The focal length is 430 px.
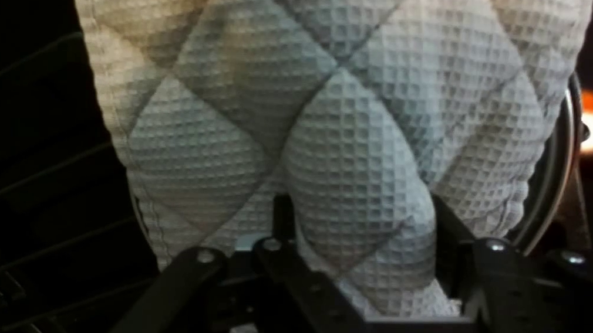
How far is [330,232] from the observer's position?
0.471ft

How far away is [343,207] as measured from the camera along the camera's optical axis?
0.139 m

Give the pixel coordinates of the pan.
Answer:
(561, 167)

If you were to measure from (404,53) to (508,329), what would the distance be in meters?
0.077

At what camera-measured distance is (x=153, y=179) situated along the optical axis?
151mm

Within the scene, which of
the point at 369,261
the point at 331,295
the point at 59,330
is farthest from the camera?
the point at 59,330

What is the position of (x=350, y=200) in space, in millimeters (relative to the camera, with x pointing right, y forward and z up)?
(17, 137, -11)

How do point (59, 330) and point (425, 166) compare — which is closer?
point (425, 166)

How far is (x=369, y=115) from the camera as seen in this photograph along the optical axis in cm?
12.9

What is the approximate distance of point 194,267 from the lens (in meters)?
0.110

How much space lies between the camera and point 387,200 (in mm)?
137

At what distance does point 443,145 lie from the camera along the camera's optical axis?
0.149 m

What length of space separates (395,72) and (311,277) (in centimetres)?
6.4

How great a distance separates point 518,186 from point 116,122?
15.0cm

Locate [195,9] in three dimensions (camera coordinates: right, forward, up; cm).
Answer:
(-3.1, 13.2, 4.8)

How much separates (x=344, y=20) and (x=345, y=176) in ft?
0.150

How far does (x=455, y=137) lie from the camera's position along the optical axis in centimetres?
15.0

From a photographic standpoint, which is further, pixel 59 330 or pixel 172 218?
pixel 59 330
